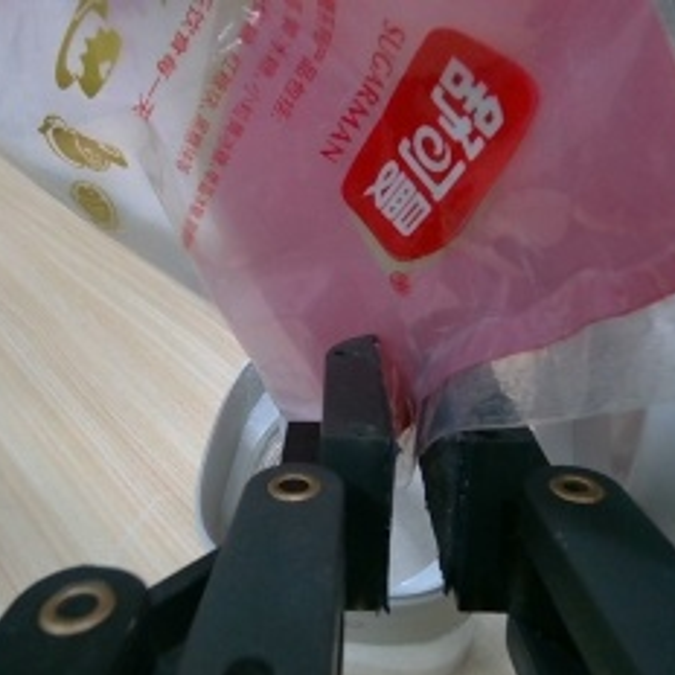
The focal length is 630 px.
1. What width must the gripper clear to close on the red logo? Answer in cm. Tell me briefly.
Roughly 1.6 centimetres.
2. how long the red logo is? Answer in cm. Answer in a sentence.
I make the red logo about 2.7 centimetres.
